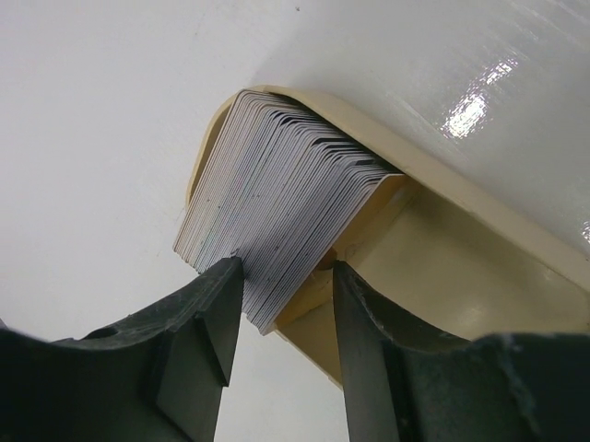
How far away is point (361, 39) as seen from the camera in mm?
155

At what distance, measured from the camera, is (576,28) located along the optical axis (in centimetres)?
12.1

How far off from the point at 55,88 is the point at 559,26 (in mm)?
320

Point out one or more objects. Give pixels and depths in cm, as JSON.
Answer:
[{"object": "credit cards", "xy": [277, 203], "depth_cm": 12.9}, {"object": "tan oblong tray", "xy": [461, 266], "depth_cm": 15.8}]

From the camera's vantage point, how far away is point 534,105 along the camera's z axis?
132 millimetres

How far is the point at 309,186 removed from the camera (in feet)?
0.398

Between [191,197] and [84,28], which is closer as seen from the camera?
[191,197]

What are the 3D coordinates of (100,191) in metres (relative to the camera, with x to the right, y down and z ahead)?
(-0.156, -0.024, 0.287)

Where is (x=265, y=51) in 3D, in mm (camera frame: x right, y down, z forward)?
(-15, -85, 179)

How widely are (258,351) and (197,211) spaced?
0.445 ft

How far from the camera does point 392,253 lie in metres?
0.172

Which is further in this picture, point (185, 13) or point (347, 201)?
point (185, 13)

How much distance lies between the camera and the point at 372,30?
15.2cm

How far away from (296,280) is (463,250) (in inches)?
3.01

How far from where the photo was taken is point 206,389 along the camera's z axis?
0.322 feet

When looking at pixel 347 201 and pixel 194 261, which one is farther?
pixel 194 261

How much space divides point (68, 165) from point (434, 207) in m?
0.291

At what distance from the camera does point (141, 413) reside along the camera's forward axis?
0.208ft
